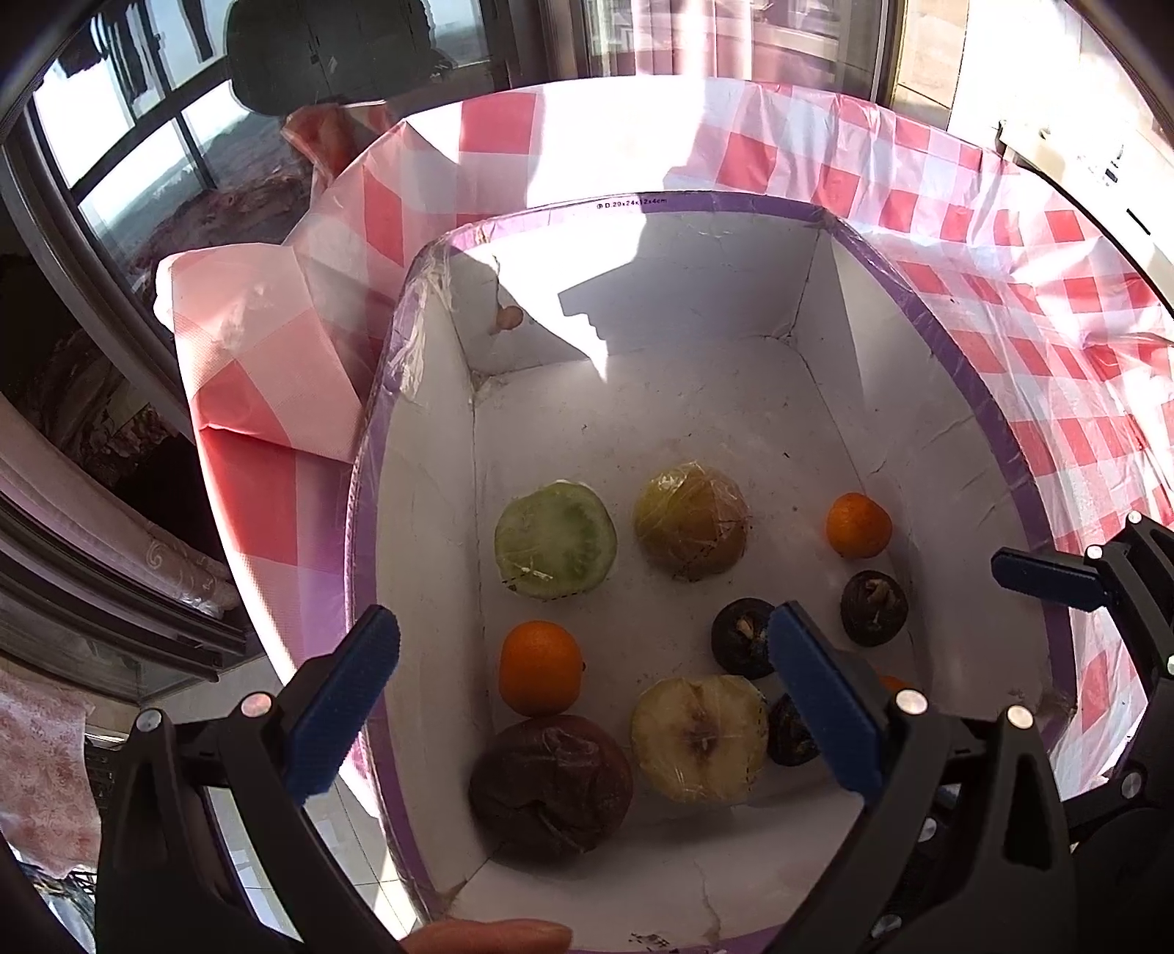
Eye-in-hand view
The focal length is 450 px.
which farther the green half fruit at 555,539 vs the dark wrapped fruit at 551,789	the green half fruit
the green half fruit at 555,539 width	6.1 centimeters
